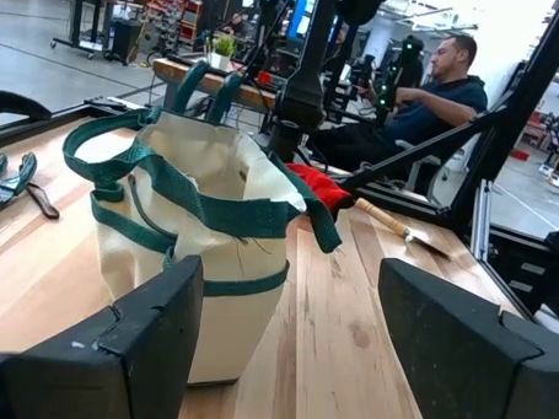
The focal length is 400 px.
Query: Not the pixel distance, the real one: how far is point (446, 342) from point (3, 327)? Tell me briefly.
Result: About 27.4 cm.
Query: Not the pixel distance, the real one: how far is point (60, 167) from point (519, 397)? Tell me briefly.
Result: About 51.4 cm.
Query: Not the pixel distance, the real one: how far is point (125, 12) from point (468, 132)? Tell me briefly.
Result: About 418.4 cm.
Query: Please report the distance between the lens and point (446, 342). Tell me briefly.
Result: About 7.7 cm from the camera.
Query: What depth does the camera see point (520, 93) at? Tell me briefly.
Result: Approximately 68.9 cm.
Query: Quick one: depth of point (60, 167)? Tell me briefly.
Result: Around 46.9 cm.
Query: Range to point (125, 12)? Answer in a sentence.
Result: That's 397.3 cm.
Query: How far from the camera would you say point (3, 327) is? Answer in a sentence.
Result: I'd estimate 24.5 cm.
